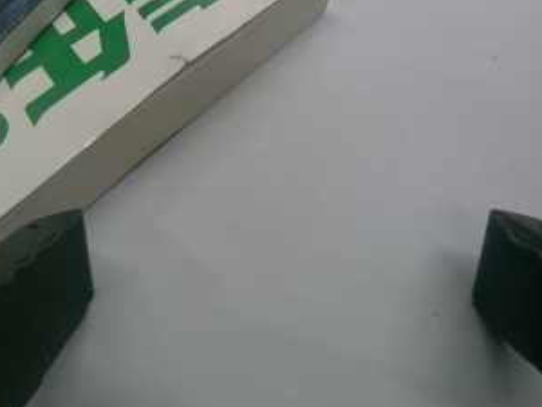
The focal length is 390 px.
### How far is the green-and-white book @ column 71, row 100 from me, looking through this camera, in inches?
It's roughly 3.7in from the lens.

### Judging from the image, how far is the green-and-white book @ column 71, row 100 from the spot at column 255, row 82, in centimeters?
They're about 5.6cm apart.

